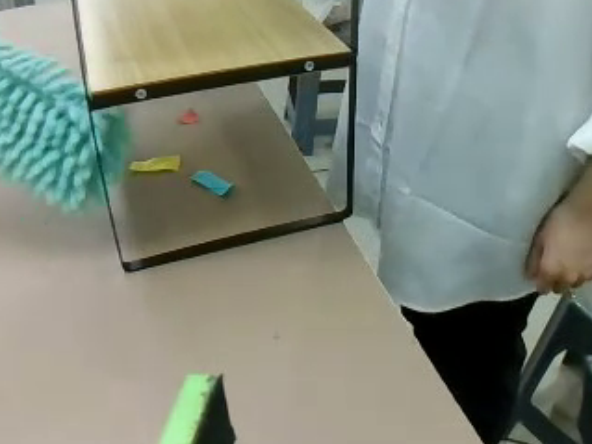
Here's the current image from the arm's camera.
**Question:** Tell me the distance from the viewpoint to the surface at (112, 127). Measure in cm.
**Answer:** Maybe 53.8 centimeters.

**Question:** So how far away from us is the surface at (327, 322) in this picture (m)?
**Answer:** It's about 0.503 meters away.

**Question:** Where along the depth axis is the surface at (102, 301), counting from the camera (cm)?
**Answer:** Somewhere near 52.1 centimeters.

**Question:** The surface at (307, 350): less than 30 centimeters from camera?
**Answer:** No

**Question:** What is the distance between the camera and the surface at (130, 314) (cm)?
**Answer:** It's about 50.8 centimeters away.

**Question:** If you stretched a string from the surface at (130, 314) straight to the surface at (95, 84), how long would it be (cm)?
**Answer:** Around 17.6 centimeters, point to point.

